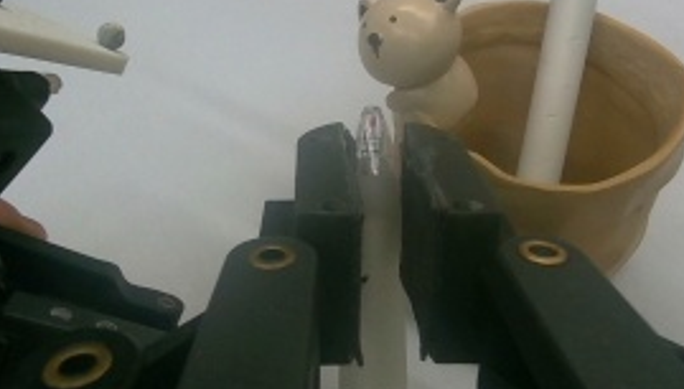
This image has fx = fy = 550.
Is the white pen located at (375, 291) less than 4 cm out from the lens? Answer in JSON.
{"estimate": false}

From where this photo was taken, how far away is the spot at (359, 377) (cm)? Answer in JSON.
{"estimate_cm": 8}

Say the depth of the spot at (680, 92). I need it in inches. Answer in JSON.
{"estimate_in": 5}

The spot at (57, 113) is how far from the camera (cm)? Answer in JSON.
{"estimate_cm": 30}

